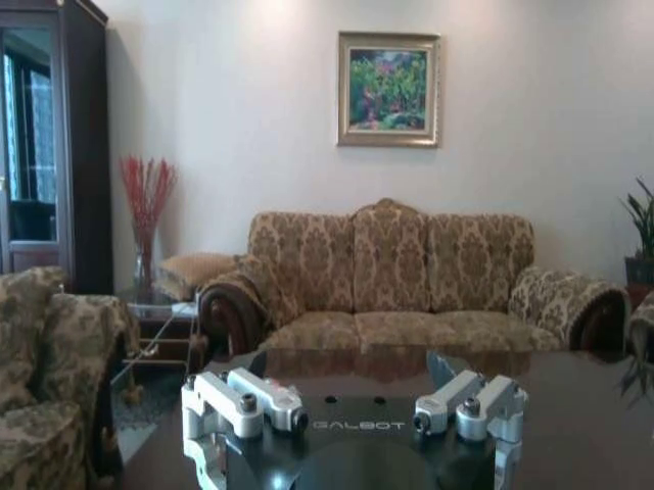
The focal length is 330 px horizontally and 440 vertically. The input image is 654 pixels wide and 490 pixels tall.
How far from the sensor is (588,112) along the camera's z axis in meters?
2.685

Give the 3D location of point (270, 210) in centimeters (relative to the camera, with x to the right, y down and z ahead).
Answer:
(-44.2, -20.1, 246.1)

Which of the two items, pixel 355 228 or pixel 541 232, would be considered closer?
pixel 355 228

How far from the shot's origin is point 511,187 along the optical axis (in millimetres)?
2696

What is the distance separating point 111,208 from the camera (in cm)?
268.2

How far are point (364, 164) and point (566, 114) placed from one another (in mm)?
1685

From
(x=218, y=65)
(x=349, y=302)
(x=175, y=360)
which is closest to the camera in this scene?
(x=175, y=360)

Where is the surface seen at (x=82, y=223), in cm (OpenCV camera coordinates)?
(-177.2, -12.6, 236.0)

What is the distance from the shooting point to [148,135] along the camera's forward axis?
2667 millimetres

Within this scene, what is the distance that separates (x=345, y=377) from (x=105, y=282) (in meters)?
2.338

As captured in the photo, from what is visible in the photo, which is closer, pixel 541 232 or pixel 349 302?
pixel 349 302

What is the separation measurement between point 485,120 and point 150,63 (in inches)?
107.14

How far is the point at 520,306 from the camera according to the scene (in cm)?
219.0

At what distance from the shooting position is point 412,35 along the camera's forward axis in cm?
262.1

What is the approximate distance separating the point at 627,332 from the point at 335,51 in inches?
92.59

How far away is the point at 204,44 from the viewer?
8.658ft

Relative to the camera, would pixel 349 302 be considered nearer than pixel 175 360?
No

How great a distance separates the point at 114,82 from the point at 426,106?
250.3 centimetres

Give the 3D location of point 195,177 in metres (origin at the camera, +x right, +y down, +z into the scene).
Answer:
(-1.086, -0.423, 2.680)

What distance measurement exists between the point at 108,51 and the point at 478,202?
311.3cm

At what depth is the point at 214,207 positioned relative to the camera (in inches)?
105.80

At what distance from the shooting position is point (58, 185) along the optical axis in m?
2.248

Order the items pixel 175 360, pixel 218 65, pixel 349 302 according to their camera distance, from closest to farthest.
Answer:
pixel 175 360 < pixel 349 302 < pixel 218 65
